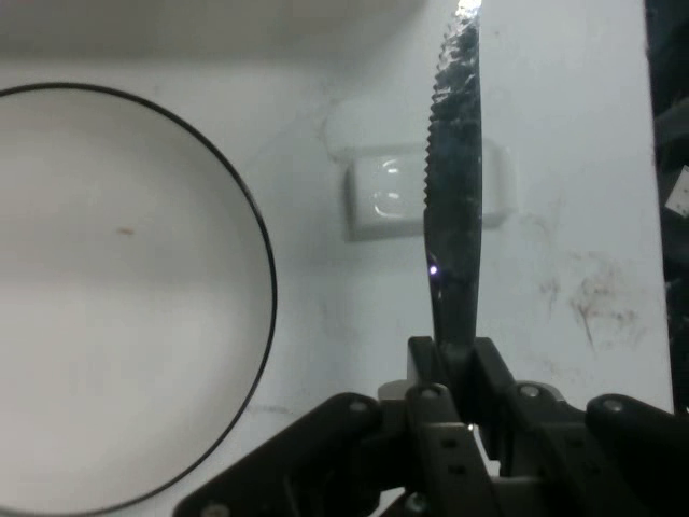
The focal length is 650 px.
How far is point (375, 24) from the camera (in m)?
0.307
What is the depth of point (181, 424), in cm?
28.3
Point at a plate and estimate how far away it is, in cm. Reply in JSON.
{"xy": [137, 269], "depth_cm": 29.3}
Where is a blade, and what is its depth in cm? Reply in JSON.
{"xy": [453, 171], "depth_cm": 17.2}
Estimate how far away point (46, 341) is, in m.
0.289
